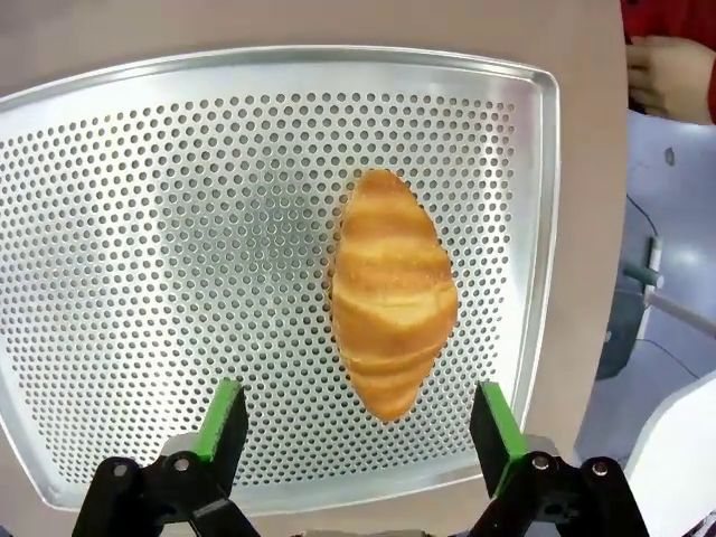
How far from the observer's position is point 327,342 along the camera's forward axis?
24.5cm

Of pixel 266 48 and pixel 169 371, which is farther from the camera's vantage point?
pixel 169 371

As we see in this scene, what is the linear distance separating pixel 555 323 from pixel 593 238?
7.0 cm

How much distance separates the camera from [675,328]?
1566mm

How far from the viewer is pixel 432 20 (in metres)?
0.201

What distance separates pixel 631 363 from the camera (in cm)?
155.0

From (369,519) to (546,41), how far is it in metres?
0.390

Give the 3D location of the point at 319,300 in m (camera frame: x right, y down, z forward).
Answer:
(-0.023, 0.014, 0.237)

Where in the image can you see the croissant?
(393, 291)

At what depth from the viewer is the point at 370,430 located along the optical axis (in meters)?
0.271

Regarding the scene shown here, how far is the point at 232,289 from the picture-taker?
22.1 centimetres

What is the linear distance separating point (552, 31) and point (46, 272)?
1.178ft

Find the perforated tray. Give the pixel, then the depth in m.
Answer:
(168,224), 0.204 m

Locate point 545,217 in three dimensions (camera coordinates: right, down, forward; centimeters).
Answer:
(12.2, -3.9, 24.4)

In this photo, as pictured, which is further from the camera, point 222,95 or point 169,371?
point 169,371

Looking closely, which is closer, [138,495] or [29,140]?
[138,495]

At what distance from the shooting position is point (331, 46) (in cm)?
18.7

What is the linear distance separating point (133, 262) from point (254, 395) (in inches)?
4.41

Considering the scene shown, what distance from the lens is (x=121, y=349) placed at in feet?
0.715
